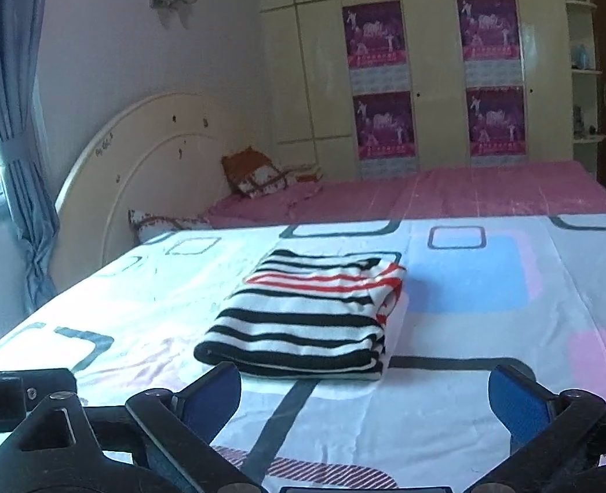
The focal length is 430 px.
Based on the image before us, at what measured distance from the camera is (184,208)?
1887 millimetres

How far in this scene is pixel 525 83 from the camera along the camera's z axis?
237.6 cm

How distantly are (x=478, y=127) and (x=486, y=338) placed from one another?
2.47m

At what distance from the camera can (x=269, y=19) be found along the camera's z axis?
2652 mm

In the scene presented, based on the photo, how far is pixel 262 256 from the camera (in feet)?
2.71

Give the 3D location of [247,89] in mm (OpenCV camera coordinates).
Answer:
(-367, -977, 2580)

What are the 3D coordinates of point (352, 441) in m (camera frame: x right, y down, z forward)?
(0.038, 0.163, 0.335)

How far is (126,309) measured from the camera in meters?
0.67

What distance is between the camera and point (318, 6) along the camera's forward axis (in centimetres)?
254.5

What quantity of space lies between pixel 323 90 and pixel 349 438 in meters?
2.71

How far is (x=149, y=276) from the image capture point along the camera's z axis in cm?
79.3

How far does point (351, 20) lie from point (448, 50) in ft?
2.15

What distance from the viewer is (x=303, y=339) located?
0.45 metres

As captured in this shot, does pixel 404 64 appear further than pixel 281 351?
Yes

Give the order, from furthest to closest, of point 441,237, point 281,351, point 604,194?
point 604,194, point 441,237, point 281,351

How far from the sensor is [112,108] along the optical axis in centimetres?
152.8

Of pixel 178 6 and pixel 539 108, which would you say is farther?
pixel 539 108

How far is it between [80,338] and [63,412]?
597 millimetres

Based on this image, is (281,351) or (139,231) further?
(139,231)

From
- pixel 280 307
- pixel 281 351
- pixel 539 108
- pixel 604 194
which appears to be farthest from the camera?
pixel 539 108

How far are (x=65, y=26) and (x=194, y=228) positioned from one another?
93.1cm

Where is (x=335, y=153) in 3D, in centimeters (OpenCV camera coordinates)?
(21.1, -63.6, 290.9)

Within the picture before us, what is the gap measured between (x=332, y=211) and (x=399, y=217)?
41.4cm
